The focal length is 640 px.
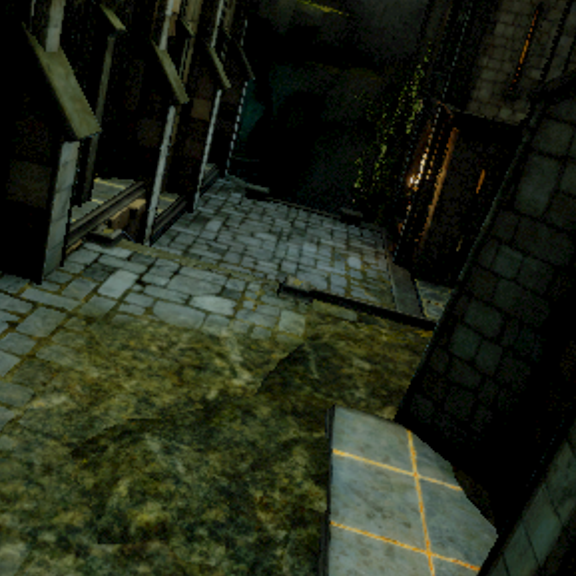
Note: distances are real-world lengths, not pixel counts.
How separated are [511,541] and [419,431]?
281 cm

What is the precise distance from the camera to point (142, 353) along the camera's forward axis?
883 cm

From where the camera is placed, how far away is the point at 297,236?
2238 cm

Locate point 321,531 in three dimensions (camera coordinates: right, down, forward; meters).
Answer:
(0.28, 2.24, 6.52)

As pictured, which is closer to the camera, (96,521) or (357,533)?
(96,521)

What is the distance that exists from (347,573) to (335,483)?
1.12 metres

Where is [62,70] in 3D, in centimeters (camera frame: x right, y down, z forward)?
(-344, -331, 906)

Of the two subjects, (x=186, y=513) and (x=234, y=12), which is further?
(x=234, y=12)

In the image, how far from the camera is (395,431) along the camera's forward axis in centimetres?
821

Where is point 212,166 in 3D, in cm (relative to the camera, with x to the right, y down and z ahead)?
(-331, -530, 2660)

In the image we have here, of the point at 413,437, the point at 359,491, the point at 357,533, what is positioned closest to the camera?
the point at 357,533

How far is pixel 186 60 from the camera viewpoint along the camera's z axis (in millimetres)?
19159

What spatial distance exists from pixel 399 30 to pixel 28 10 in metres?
24.4

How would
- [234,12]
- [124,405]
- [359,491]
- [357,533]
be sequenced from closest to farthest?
[357,533]
[359,491]
[124,405]
[234,12]

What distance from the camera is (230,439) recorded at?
295 inches

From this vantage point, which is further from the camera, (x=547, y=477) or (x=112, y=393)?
(x=112, y=393)

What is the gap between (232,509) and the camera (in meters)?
6.59

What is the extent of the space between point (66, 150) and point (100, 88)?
10.3 ft

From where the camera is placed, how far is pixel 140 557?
19.2 ft

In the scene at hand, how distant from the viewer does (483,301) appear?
7381 mm

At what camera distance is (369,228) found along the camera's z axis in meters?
25.5

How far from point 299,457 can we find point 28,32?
6.73 m

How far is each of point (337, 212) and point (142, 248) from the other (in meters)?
18.4
